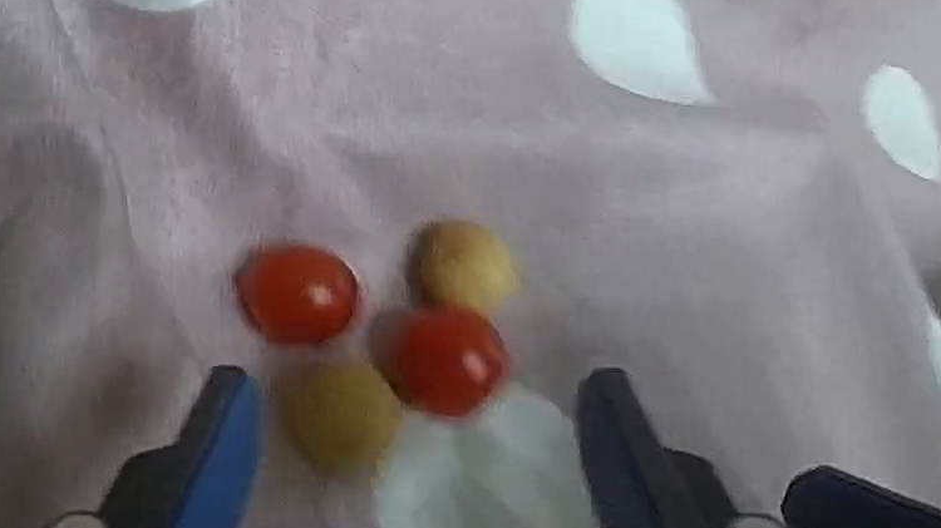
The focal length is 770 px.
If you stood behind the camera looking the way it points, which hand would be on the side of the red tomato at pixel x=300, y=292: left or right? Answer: Left.
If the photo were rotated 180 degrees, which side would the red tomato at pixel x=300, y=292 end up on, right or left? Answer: Right.
